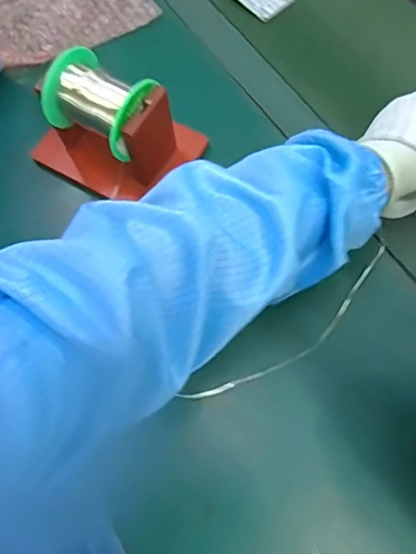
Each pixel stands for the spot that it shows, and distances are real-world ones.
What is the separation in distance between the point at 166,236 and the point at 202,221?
2.2 cm

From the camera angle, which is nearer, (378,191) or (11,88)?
(378,191)

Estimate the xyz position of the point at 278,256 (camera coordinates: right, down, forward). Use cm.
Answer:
(4.4, -1.3, 30.0)

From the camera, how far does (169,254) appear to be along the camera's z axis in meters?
0.279

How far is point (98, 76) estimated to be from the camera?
1.231 feet

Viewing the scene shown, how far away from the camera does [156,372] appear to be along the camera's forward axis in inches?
11.38

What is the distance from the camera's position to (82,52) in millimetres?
391

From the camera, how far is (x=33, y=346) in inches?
9.01

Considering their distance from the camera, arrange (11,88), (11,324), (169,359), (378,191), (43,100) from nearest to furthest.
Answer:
(11,324), (169,359), (378,191), (43,100), (11,88)

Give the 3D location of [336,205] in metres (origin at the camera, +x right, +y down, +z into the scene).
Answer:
(0.083, -0.047, 0.308)

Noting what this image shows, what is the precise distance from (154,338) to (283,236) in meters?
0.099

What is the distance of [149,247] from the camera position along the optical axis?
27.9 cm

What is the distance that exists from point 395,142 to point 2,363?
0.969 feet

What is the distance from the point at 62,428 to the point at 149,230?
113 millimetres

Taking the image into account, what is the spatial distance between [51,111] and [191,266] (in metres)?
0.207

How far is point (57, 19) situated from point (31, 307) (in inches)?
16.36

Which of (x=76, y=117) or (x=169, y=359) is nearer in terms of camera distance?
(x=169, y=359)

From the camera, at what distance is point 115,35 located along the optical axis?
1.702 feet

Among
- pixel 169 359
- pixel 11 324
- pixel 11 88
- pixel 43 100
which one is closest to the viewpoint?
pixel 11 324

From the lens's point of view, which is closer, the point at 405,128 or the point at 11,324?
the point at 11,324

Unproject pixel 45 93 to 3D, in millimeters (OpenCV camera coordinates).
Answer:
(-127, -144, 375)

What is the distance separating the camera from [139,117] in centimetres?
36.5

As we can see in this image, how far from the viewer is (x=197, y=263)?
28.0 cm
